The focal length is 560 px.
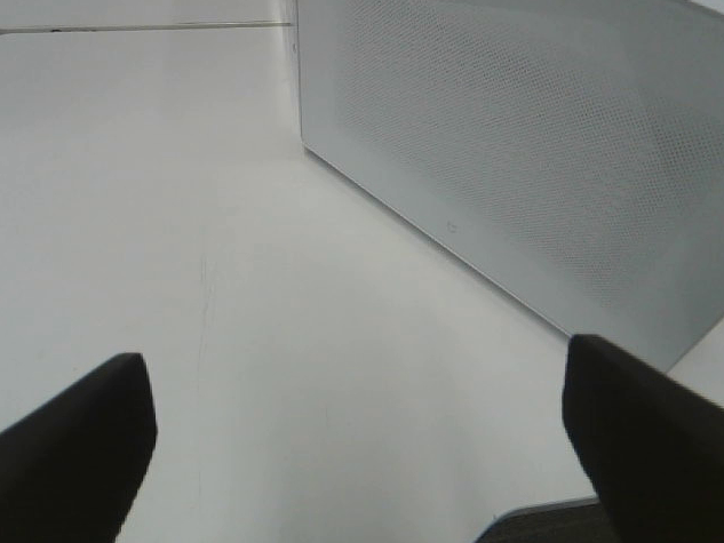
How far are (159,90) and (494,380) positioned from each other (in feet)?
1.45

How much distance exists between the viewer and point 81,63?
0.61m

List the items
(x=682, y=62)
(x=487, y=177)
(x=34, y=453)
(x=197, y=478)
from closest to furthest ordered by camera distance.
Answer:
1. (x=34, y=453)
2. (x=682, y=62)
3. (x=197, y=478)
4. (x=487, y=177)

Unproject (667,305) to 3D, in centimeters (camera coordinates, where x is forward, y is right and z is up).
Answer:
(33.3, 17.8, -2.0)

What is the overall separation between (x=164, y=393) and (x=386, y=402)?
149 millimetres

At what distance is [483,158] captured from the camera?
0.37 m

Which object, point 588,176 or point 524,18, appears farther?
point 588,176

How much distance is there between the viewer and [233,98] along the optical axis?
0.58m

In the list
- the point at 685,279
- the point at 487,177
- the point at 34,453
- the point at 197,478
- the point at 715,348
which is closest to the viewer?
the point at 34,453

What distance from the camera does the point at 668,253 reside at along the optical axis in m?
0.31

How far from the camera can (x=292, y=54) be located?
63.8cm

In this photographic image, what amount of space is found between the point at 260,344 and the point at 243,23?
44.7 cm

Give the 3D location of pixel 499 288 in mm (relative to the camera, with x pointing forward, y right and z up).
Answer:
(452, 110, -14)

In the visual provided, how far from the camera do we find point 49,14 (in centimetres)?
66.3

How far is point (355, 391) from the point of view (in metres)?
0.39

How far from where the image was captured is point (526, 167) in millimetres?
350

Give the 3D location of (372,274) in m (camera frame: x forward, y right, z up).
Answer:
(0.453, 0.008, -0.003)

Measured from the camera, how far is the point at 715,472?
0.250ft

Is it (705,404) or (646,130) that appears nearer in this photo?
(705,404)

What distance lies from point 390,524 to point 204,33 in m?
0.57

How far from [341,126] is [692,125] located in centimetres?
27.2

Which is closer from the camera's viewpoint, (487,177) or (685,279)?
(685,279)

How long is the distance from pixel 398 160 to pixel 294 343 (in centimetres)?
16.2
